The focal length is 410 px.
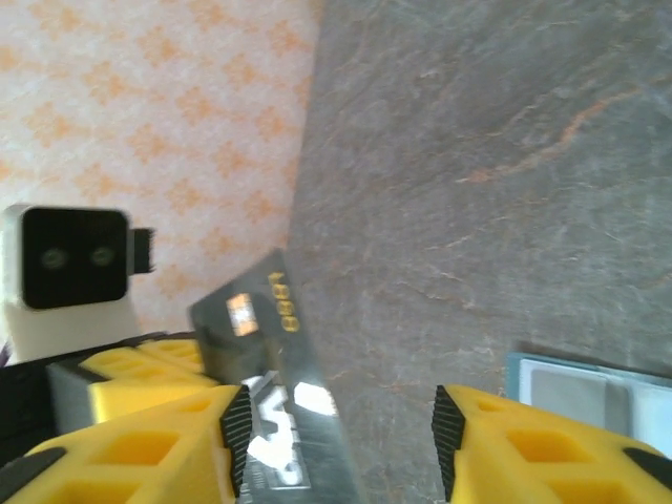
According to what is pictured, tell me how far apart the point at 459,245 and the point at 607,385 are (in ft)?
0.483

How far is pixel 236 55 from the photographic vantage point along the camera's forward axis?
0.647m

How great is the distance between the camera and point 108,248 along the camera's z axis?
7.09 inches

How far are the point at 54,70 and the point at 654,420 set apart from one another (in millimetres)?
722

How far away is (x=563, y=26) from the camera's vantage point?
27.0cm

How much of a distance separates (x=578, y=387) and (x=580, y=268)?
7.0 centimetres

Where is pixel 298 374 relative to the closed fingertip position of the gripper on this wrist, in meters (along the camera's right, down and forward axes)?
(-0.011, -0.004, 0.009)

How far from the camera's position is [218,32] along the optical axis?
2.066 feet

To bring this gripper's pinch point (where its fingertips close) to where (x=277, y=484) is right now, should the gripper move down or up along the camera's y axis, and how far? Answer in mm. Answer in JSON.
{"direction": "down", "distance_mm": 29}

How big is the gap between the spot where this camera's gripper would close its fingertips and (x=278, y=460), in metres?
0.032

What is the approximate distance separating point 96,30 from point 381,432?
0.633 meters

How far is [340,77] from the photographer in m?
0.549

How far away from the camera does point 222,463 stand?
0.240 feet

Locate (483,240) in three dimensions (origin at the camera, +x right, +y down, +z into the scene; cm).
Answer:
(11.0, -0.6, 31.4)

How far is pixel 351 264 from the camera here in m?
0.485

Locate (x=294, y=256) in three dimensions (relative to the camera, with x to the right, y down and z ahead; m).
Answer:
(-0.071, 0.013, 0.636)

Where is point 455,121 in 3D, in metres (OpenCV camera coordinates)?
(0.099, -0.109, 0.351)

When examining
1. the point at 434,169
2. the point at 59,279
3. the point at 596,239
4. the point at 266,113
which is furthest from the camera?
the point at 266,113

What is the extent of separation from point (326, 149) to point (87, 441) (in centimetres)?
53.2

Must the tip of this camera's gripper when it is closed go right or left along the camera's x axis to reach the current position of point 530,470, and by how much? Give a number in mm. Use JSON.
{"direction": "right", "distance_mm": 26}

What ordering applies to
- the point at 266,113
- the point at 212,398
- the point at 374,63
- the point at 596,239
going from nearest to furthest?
the point at 212,398 → the point at 596,239 → the point at 374,63 → the point at 266,113

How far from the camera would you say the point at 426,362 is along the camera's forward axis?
0.358 metres

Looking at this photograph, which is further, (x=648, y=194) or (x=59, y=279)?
(x=648, y=194)

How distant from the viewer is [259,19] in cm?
65.1

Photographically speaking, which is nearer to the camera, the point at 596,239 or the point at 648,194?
the point at 648,194

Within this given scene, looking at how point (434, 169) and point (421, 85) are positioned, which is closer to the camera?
point (434, 169)

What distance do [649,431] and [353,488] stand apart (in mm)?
186
